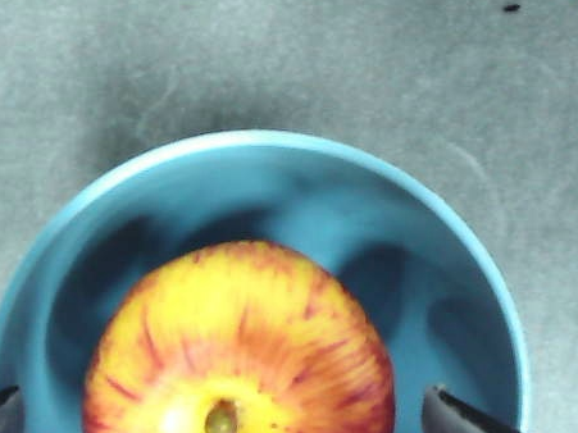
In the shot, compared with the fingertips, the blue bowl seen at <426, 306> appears higher.
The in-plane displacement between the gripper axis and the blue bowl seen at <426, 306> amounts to 5.3 centimetres to the right and 1.2 centimetres up.
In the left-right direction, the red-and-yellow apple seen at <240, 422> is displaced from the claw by 0.2 centimetres to the right.
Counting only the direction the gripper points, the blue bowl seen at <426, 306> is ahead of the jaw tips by 2.9 centimetres.
